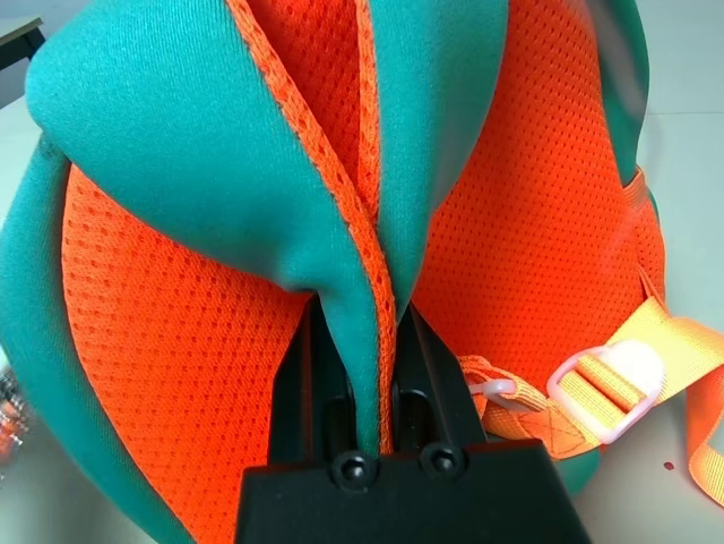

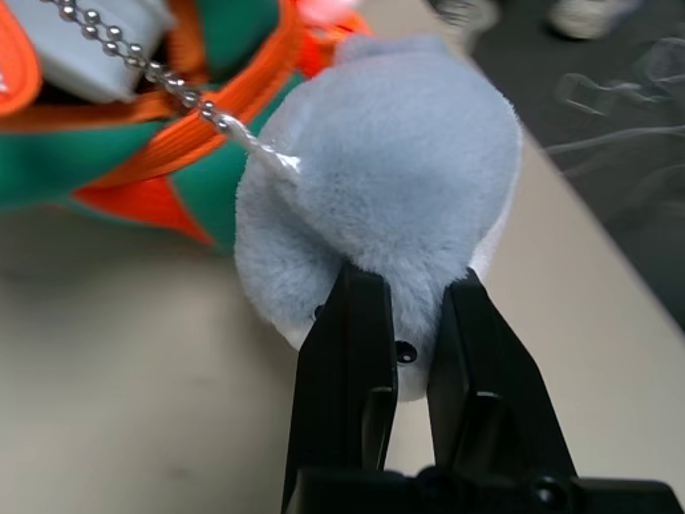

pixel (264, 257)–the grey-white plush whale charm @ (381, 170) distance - 37 millimeters
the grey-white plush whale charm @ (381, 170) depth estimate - 110 millimeters
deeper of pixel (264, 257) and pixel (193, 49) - Pixel (193, 49)
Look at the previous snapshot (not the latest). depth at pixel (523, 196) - 156 millimeters
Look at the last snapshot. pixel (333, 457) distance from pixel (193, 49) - 122 millimeters
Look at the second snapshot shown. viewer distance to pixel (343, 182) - 112 millimeters
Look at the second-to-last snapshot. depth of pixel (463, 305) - 164 millimeters
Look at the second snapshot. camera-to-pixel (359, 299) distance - 103 millimeters
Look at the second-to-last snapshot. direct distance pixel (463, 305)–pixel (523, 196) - 44 millimeters
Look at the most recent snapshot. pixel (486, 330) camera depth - 98 millimeters
